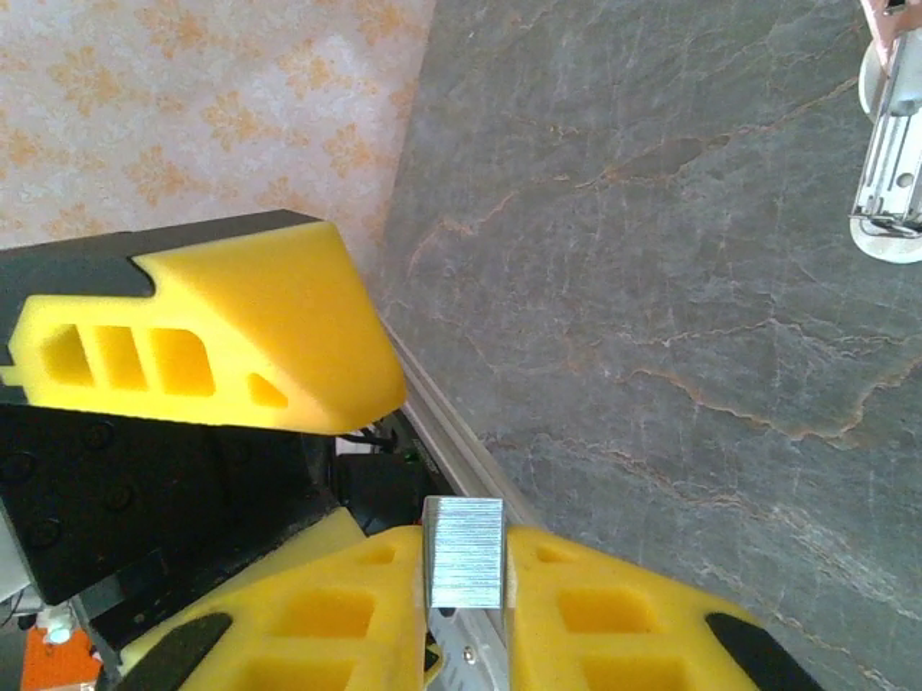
the staples height off gripper centerline, wrist view: Up by 6 mm.
